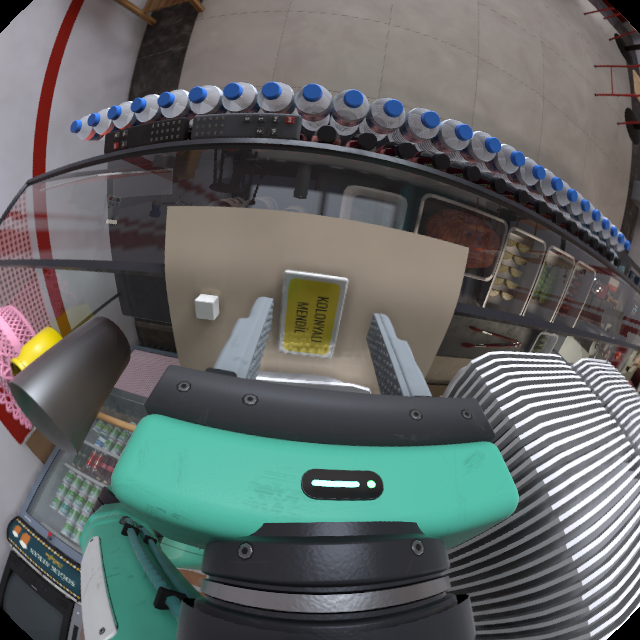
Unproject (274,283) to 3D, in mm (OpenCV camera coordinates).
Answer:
(-33, -26, 183)

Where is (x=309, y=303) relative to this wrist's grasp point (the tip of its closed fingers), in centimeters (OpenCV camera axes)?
(-0.9, -1.1, 2.0)

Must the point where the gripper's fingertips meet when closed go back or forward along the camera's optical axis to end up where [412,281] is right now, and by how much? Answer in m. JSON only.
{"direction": "forward", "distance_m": 0.019}

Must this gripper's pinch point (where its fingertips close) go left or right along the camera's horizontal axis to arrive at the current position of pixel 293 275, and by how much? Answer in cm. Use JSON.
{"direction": "left", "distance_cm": 1.9}

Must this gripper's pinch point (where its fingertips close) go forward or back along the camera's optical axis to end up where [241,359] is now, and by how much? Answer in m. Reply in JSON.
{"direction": "back", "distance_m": 0.063}

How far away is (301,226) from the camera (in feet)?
0.554

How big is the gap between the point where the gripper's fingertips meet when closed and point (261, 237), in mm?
71

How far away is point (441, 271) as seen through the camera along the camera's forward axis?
18.1 cm

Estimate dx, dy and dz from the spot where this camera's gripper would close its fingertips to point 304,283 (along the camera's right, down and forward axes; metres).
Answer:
(-0.012, -0.025, 0.013)

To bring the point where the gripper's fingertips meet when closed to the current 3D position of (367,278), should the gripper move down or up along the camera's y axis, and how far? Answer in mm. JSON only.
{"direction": "up", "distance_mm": 29}

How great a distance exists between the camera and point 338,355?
0.214 meters

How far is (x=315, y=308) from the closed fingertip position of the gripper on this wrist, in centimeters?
2.4

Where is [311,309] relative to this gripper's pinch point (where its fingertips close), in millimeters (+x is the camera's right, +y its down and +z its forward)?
(-7, -7, 23)

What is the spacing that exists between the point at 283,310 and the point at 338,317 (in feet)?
0.134

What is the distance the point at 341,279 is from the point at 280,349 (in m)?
0.075

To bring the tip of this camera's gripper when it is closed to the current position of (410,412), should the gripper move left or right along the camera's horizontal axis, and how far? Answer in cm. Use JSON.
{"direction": "right", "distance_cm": 2.7}

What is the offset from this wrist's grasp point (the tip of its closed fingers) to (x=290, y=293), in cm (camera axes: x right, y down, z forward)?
(-2.2, -1.8, 1.7)

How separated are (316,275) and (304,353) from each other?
2.61 inches

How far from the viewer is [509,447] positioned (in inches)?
4.52

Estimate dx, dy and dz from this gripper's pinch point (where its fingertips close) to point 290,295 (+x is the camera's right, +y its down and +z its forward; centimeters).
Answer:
(-2.2, -1.7, 1.7)
